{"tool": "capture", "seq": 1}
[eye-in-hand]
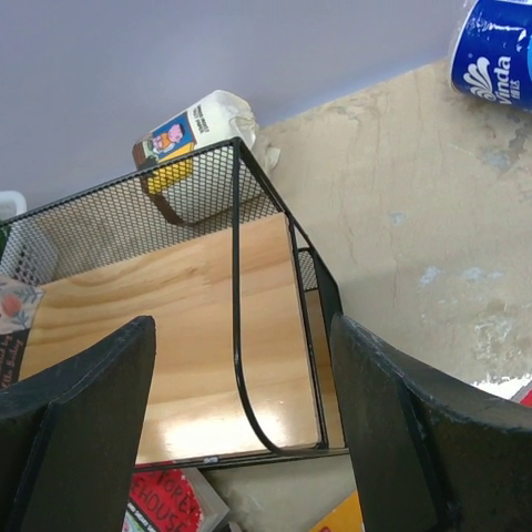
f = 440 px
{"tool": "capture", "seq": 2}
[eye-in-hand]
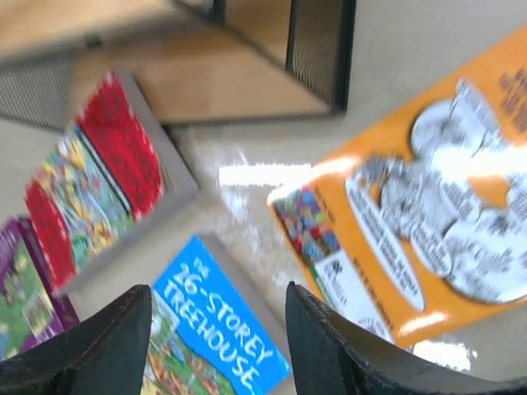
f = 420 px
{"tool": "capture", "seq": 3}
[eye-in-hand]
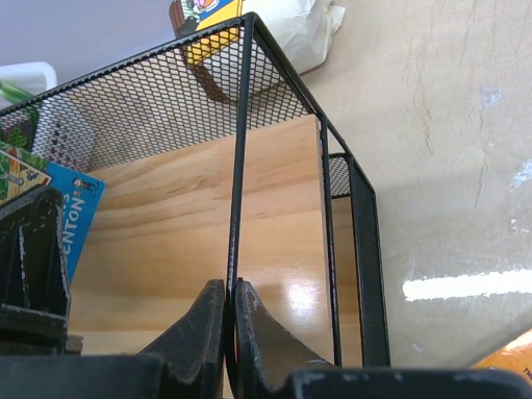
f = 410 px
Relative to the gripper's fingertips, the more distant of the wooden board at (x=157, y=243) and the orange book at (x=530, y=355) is the orange book.
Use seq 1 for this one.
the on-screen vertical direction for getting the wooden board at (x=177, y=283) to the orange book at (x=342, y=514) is down
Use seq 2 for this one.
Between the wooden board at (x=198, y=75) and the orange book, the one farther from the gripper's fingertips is the wooden board.
